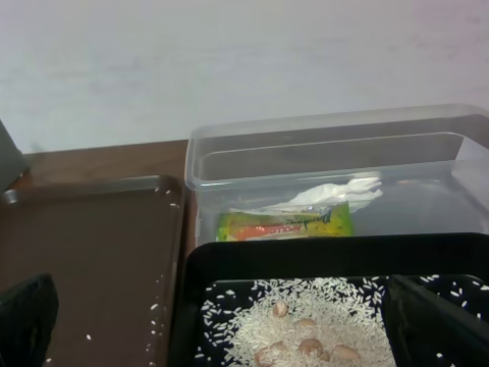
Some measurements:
**left/right distance from the fingertips to the black tray located at [470, 258]
(1) left 0.217 m (2) right 0.217 m**
(2)

**Give the depth of the black tray located at [470, 258] relative to the camera.
(1) 1.036 m (2) 0.145 m (3) 0.279 m (4) 0.538 m**
(3)

